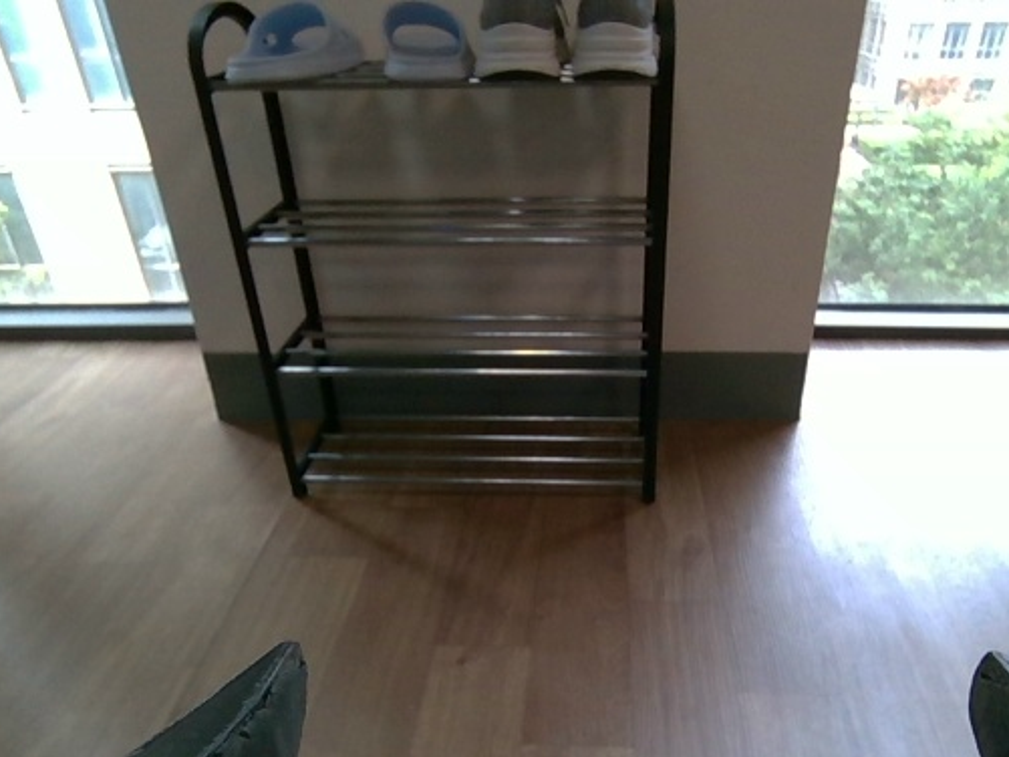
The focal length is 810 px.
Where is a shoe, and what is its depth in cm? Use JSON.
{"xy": [617, 39], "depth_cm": 78.3}
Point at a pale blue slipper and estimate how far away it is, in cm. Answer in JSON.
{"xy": [427, 49], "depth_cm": 82.1}
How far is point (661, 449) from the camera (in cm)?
117.9
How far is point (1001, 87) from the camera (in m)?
1.318
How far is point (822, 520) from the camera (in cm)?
102.3
